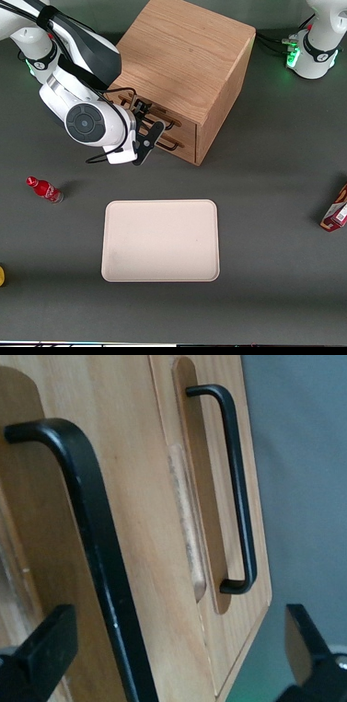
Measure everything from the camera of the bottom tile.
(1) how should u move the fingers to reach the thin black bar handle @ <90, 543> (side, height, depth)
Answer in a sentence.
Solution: To bring the fingertips to the thin black bar handle @ <90, 543>, the gripper must move 0.030 meters left, 0.036 meters up and 0.022 meters back.
